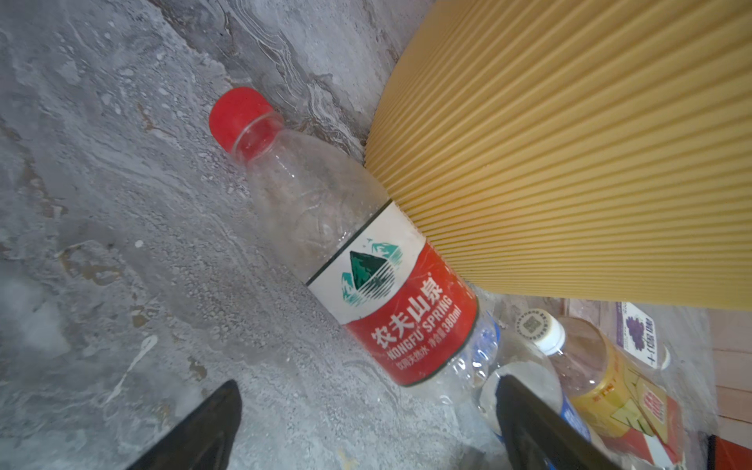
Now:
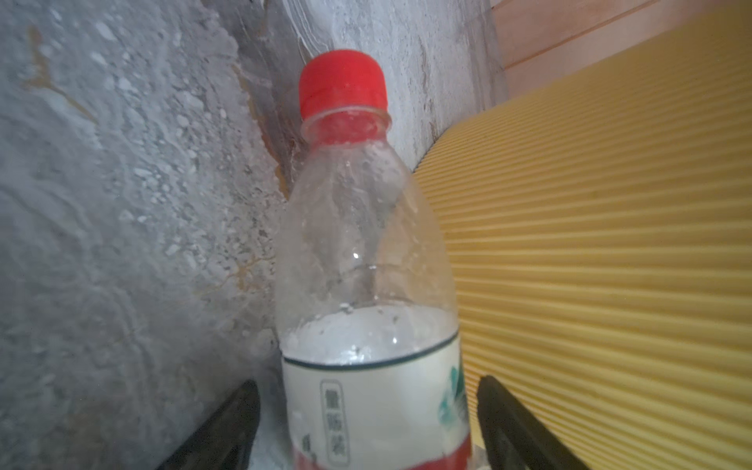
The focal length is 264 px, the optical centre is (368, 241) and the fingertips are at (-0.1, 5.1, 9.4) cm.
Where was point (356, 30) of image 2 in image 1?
[296, 12]
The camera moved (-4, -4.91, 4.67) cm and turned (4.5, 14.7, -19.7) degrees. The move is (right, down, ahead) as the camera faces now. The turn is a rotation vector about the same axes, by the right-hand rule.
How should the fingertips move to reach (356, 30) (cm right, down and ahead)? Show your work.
In image 1: (296, 12)
Lens distortion: small, but non-square pixels can throw off triangulation
Depth by eye: about 14.0 cm
Right of the camera: about -0.6 cm
Down from the camera: about -10.5 cm
Offset = (right, down, depth) - fingertips = (-0.6, -10.5, 14.0) - (-0.1, 5.1, 9.4) = (-0.5, -15.6, 4.6) cm
Would closing now pinch that exact spot? no
